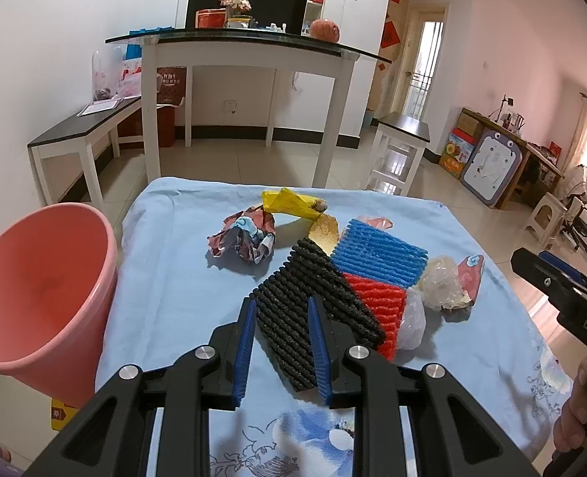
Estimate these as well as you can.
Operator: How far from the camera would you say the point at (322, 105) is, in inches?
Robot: 72.4 inches
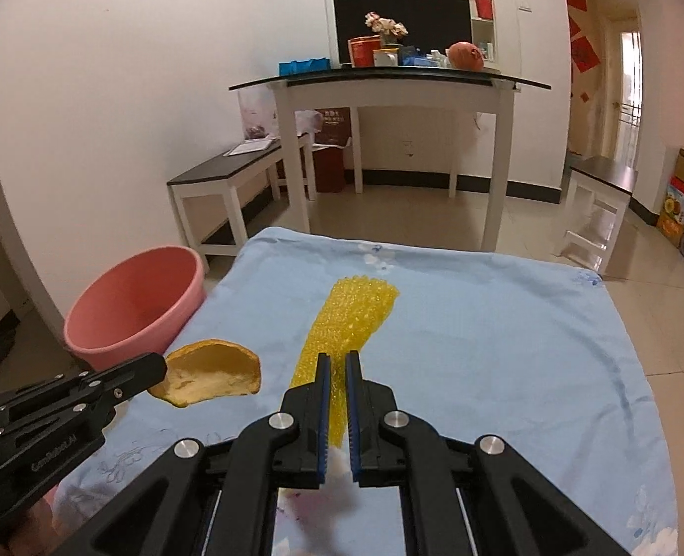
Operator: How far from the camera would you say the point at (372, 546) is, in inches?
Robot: 5.4 inches
